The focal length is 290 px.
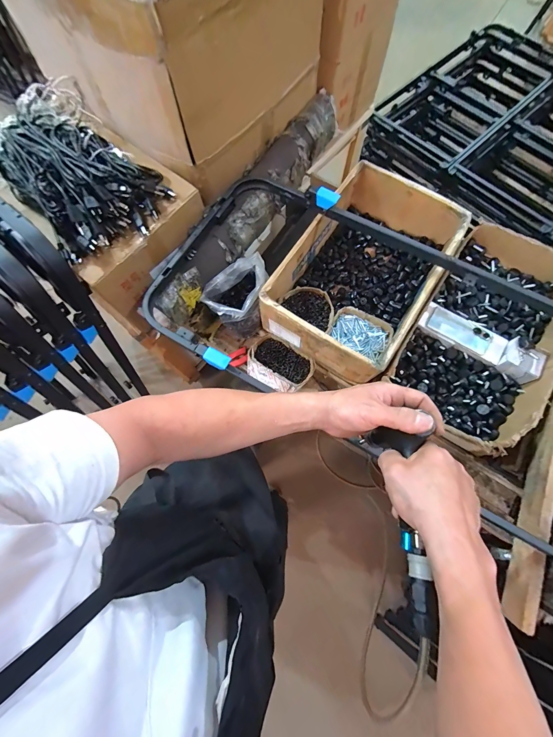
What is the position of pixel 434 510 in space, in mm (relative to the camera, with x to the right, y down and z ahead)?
(153, 137, 285)

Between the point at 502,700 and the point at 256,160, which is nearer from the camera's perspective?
the point at 502,700

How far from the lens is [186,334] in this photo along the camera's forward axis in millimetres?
649

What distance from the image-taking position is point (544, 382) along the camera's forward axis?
70.6cm

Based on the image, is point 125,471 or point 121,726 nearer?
point 121,726

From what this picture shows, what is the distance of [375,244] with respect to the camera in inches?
36.72

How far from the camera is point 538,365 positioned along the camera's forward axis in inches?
28.44

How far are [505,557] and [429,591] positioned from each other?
1.869 feet

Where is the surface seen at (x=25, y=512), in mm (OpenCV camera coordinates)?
(-186, 106, 217)

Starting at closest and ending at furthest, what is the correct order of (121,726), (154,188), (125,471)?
1. (121,726)
2. (125,471)
3. (154,188)

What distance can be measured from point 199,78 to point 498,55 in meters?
2.118

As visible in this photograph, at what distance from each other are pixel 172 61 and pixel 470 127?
1.739 m

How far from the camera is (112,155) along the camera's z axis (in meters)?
0.698

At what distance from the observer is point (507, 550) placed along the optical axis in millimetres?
671

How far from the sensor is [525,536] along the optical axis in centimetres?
52.1

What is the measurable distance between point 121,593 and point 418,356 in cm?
79.1

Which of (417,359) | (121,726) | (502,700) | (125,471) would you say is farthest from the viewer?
(417,359)

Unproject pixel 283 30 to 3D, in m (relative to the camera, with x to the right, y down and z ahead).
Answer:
(0.016, -0.748, 0.649)

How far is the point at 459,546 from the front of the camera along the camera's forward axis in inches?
10.20

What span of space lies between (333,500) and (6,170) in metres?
1.535

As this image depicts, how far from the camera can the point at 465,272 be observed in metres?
0.685

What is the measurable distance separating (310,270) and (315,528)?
1.118 meters
